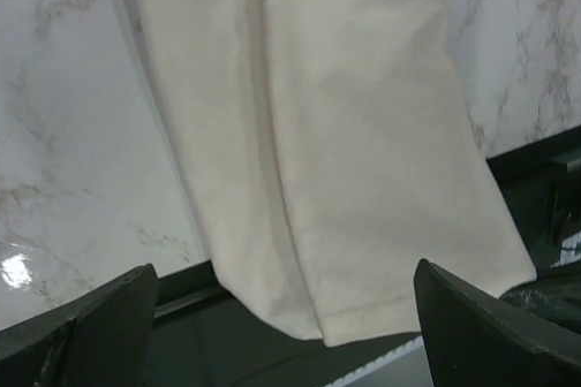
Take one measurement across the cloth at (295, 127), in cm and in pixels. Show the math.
Actual size ≈ 17.4 cm
Edges: (179, 163), (456, 78)
Apparent size = √((456 − 179)² + (163 − 78)²) = 290 px
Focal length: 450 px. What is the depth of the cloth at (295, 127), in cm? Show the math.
Depth = focal length × actual size ÷ apparent size = 450 × 17.4 ÷ 290 = 27.0 cm
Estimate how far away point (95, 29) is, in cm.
21.1
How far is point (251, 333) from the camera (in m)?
0.316
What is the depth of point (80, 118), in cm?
22.1
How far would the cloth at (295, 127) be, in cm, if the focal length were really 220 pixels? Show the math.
Depth = focal length × actual size ÷ apparent size = 220 × 17.4 ÷ 290 = 13.2 cm
